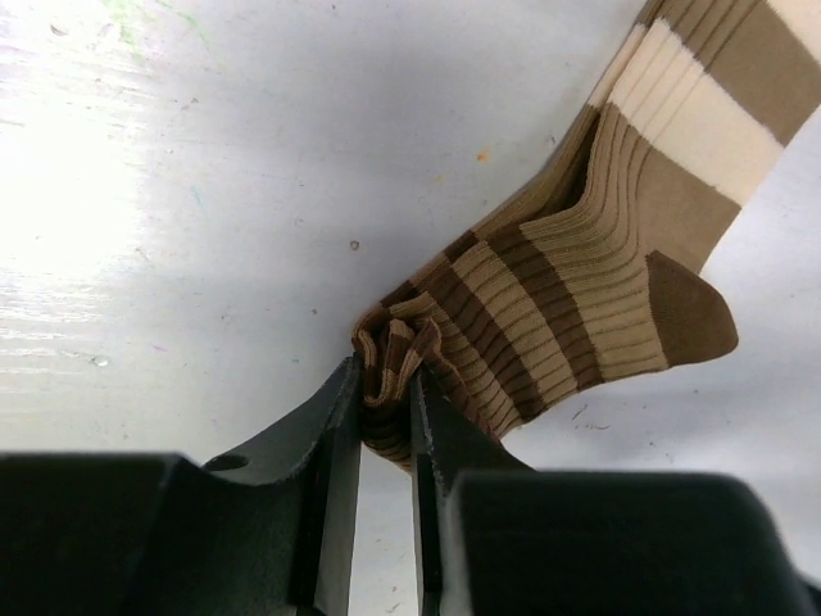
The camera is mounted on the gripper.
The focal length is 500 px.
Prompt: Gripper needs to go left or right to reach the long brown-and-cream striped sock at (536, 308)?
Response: right

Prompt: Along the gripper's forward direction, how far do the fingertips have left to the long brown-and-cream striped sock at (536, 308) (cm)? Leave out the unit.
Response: 2.4

